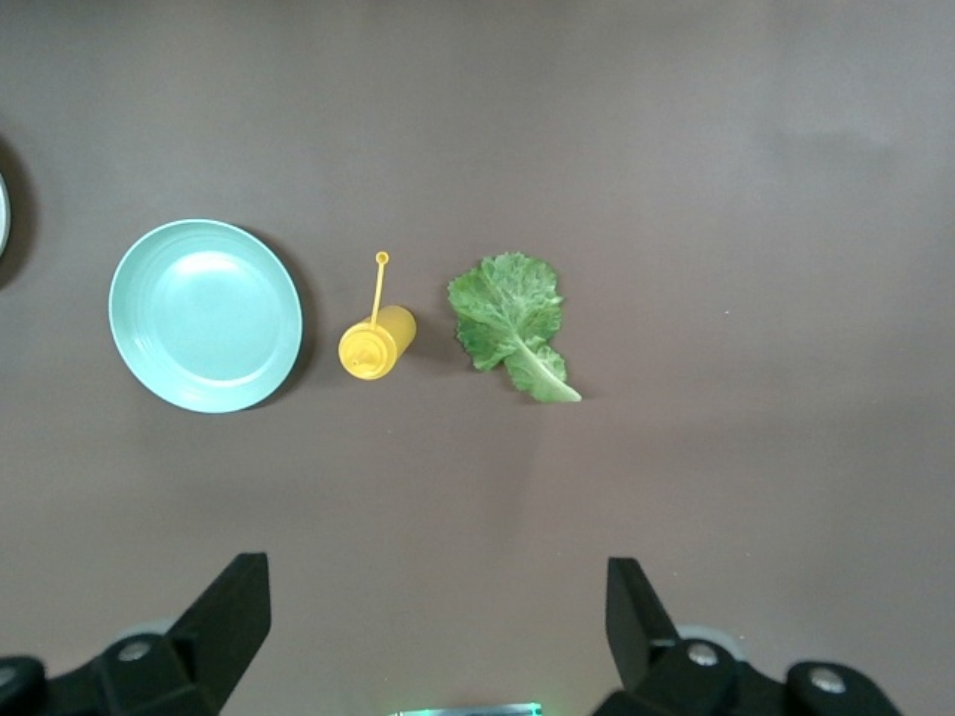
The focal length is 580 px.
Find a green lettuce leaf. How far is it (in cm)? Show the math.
Position in the image: (508, 316)
Edge pixels: (497, 255), (522, 392)
Size in the image = √((522 - 497)² + (392 - 255)²) = 139 px
Actual size ≈ 14.3 cm
Depth = focal length · actual size / size in the image = 580 · 14.3 / 139 = 59.7 cm
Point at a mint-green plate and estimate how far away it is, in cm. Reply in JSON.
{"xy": [206, 315], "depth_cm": 60.6}
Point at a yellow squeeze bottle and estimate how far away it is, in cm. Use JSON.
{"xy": [373, 346], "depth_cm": 46.2}
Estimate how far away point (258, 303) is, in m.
0.602
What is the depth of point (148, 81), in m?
0.567
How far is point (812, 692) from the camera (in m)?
0.093
